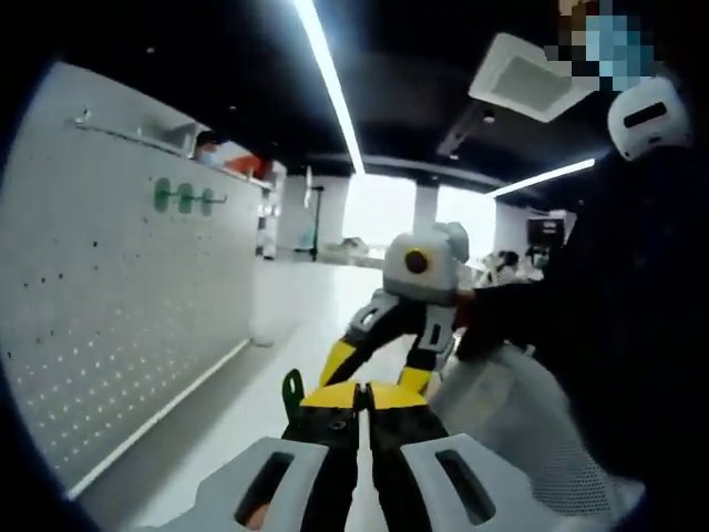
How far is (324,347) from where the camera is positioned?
0.560 meters

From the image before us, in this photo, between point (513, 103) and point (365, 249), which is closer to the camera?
point (513, 103)

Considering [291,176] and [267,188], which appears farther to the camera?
[291,176]

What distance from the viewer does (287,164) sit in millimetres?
4617

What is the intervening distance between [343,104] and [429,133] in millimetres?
1824

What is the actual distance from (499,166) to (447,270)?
200.56 inches

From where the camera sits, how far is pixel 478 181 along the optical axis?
15.322ft

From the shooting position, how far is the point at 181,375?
0.272 meters

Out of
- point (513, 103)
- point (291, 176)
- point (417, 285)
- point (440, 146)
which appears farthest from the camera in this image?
point (291, 176)

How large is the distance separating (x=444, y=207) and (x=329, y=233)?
2.759 metres

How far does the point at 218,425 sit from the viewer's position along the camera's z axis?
9.60 inches

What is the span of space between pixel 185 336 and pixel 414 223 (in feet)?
17.468

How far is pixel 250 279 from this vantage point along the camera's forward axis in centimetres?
51.5

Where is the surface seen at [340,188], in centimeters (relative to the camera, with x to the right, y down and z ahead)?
(-39.8, -187.2, 514.7)

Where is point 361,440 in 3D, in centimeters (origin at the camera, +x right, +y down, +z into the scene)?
(0.5, 24.1, 27.3)

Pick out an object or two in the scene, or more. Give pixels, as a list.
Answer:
- white pegboard (122, 299)

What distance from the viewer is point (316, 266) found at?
1.841m

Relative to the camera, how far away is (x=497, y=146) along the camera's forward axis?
3.136 metres
